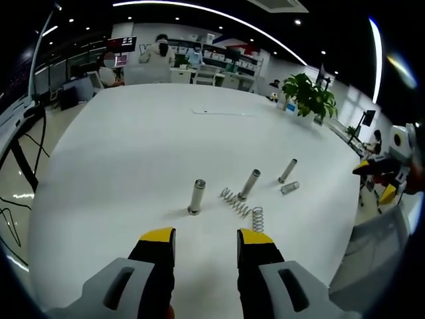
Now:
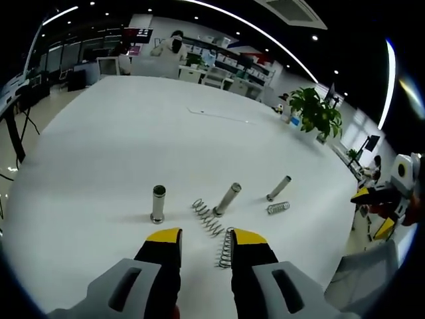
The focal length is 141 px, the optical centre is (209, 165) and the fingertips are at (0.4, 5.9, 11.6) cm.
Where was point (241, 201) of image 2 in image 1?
[258, 185]
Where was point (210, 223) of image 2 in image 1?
[239, 207]
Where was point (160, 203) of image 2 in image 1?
[199, 195]
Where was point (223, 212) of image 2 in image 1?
[246, 196]
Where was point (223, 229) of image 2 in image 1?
[249, 211]
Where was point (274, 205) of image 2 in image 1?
[286, 185]
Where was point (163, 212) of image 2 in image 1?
[201, 203]
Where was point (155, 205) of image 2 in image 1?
[194, 198]
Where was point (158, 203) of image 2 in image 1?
[197, 195]
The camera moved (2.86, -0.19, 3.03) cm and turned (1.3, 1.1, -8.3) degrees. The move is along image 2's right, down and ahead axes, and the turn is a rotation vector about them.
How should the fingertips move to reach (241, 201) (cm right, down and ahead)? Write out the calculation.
Match in image 1: (258, 185)
Lens distortion: too large to triangulate
Depth by eye: about 21.8 cm
Right of the camera: about 5.2 cm
Down from the camera: about 5.7 cm
Offset = (right, down, depth) - fingertips = (5.2, 5.7, 21.8) - (0.4, 5.9, 11.6) = (4.8, -0.2, 10.2) cm
Between the fingers? no
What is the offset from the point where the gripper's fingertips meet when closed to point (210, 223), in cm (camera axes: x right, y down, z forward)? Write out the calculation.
Match in image 1: (239, 207)
Lens distortion: small
Without the rotation = (239, 207) rotated by (-1.3, -1.1, 8.3) degrees = (230, 214)
Shift in x = 230 - 210 = 20 px
Pixels from centre = 230 - 209 = 21 px
Depth = (focal length * move right - pixels from centre * move ahead) / shift = (141 * 2.86 - 21 * 3.03) / 20 = (403.26 - 63.63) / 20 = 339.63 / 20 = 17.0 cm
Right of the camera: about 0.2 cm
Down from the camera: about 7.4 cm
Offset = (right, down, depth) - fingertips = (0.2, 7.4, 17.0) - (0.4, 5.9, 11.6) = (-0.2, 1.5, 5.4) cm
Between the fingers? no
